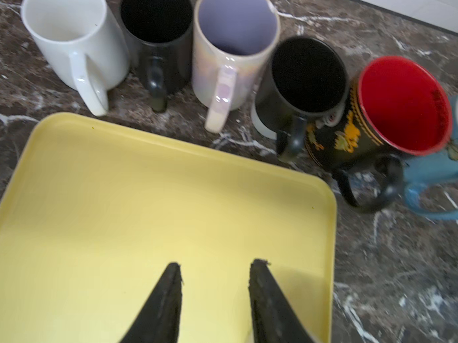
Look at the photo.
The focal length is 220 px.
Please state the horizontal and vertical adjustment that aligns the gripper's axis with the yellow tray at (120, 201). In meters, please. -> left: 0.111 m, then down: 0.086 m
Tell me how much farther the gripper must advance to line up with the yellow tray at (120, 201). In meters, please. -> ~0.148 m
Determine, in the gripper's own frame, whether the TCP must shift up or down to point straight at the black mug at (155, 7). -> up
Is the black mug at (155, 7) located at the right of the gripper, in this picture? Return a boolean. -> false
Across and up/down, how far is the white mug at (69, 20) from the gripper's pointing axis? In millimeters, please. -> left: 170 mm, then up: 94 mm
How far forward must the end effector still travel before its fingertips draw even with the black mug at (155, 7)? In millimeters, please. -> ~244 mm
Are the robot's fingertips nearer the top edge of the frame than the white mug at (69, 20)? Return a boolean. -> false
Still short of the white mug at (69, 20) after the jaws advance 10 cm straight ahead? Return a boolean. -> true
